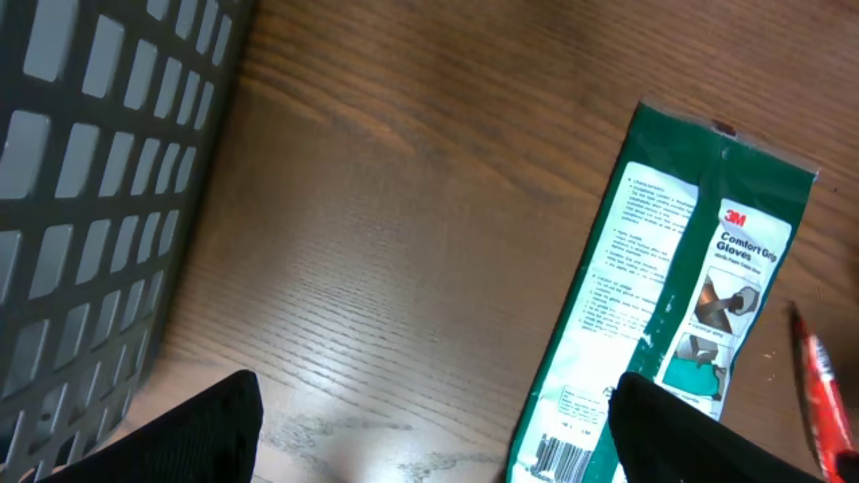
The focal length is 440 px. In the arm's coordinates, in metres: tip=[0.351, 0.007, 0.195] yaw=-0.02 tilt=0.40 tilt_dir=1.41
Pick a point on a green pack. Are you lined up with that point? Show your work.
Green pack: at (693, 232)
Going straight down, the gripper lands at: (413, 271)
Gap right in the image ≈ 0.186 m
Gap up in the image ≈ 0.030 m
Image right, in the arm's axes = (cos(yaw), sin(yaw)) = (cos(-0.02), sin(-0.02)) = (1.000, -0.020)
Image up, in the arm's axes = (-sin(yaw), cos(yaw)) = (0.020, 1.000)
Move = gap right × image right + gap up × image up = 0.186 × (1.000, -0.020) + 0.030 × (0.020, 1.000) = (0.187, 0.026) m
New position = tip + move = (0.351, 0.007) + (0.187, 0.026) = (0.538, 0.033) m
Distance to move = √(0.187² + 0.026²) = 0.189 m
Lined up (within 0.02 m)? 0.189 ≥ 0.02, so no
